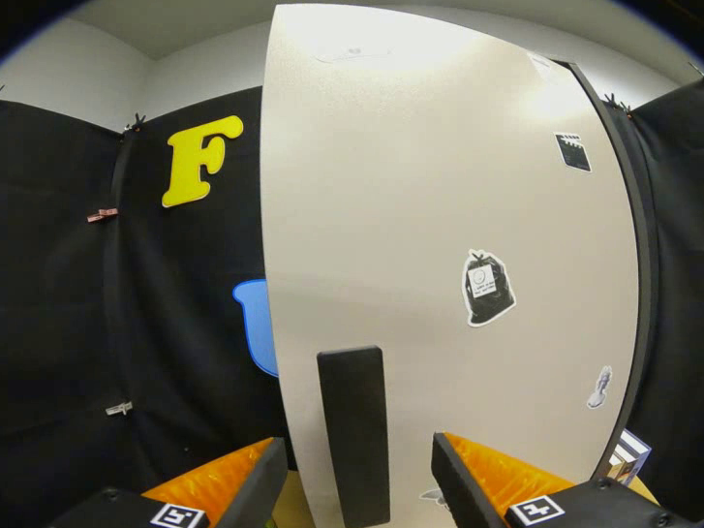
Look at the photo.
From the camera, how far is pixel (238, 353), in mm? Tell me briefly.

The depth of pixel (238, 353) is 696 millimeters.

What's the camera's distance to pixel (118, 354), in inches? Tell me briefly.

In this image, the depth of pixel (118, 354) is roughly 26.1 inches.

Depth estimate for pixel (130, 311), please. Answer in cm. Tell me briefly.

The depth of pixel (130, 311) is 70.1 centimeters.

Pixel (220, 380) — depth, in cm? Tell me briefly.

The z-distance from the camera to pixel (220, 380) is 68.7 centimeters.

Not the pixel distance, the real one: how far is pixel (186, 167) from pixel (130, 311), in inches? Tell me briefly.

Pixel (186, 167) and pixel (130, 311) sit about 18.5 inches from each other.

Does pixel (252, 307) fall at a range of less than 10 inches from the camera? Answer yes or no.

No

